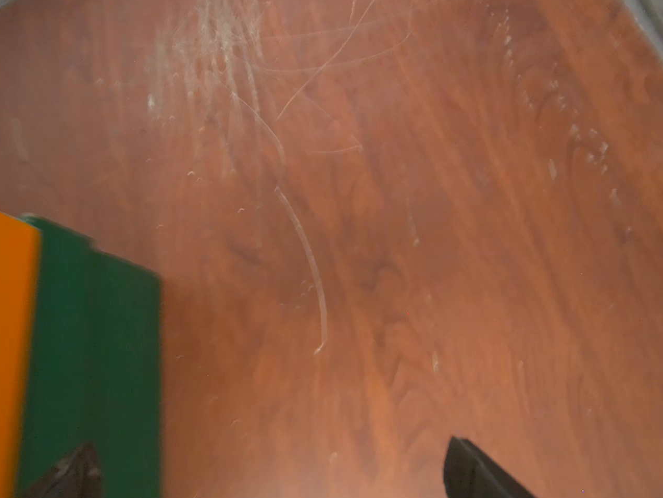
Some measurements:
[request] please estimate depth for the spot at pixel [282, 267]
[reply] 23.5 centimeters
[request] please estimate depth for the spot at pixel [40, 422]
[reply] 12.3 centimeters
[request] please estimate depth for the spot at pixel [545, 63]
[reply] 26.6 centimeters
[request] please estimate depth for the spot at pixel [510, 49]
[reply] 27.1 centimeters
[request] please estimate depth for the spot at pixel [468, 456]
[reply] 9.5 centimeters
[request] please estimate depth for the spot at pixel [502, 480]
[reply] 8.5 centimeters
